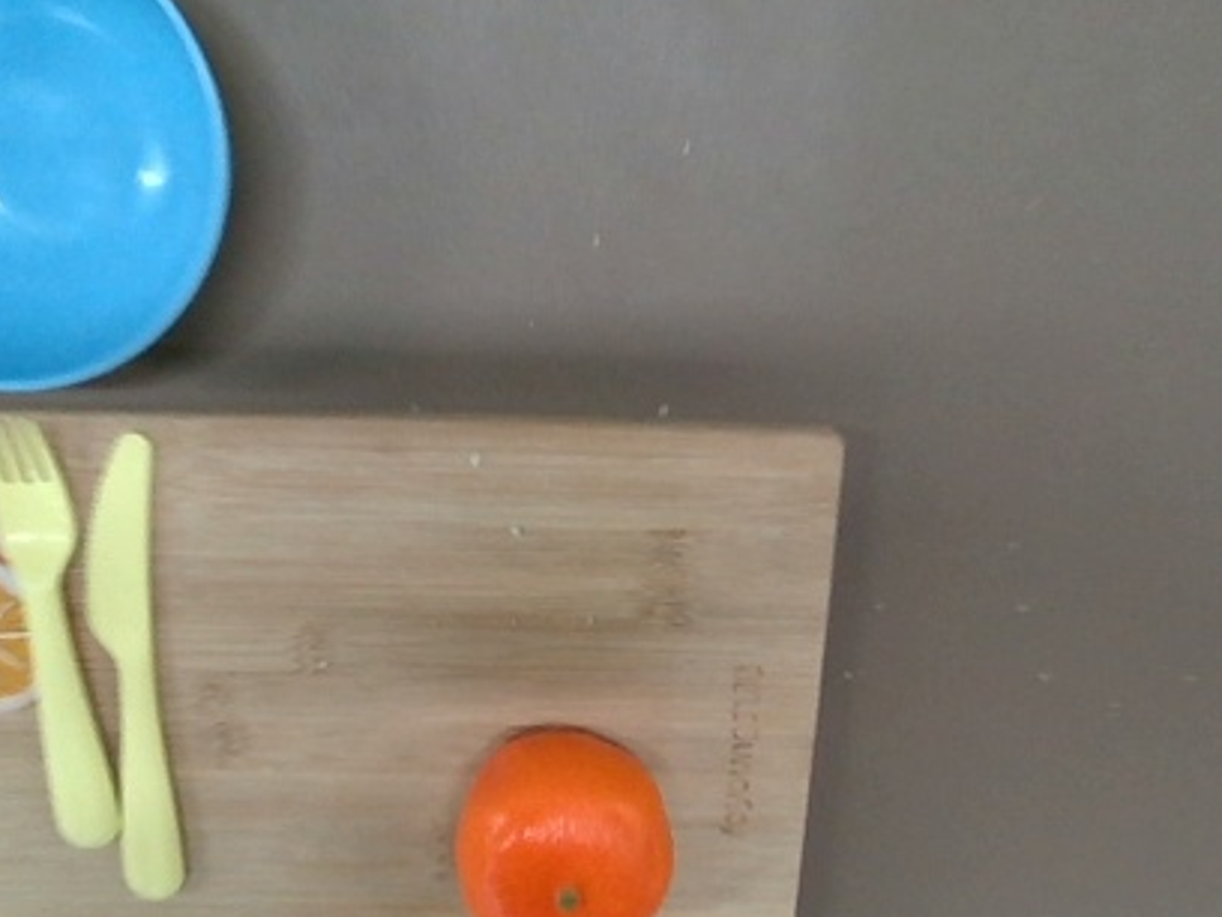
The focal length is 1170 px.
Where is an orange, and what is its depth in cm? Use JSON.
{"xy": [561, 846], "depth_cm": 36.6}
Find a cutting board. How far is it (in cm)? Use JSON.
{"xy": [387, 594], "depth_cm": 39.8}
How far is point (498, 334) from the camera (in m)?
0.39
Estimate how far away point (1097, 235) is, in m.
0.38
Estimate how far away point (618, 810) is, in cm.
37.0
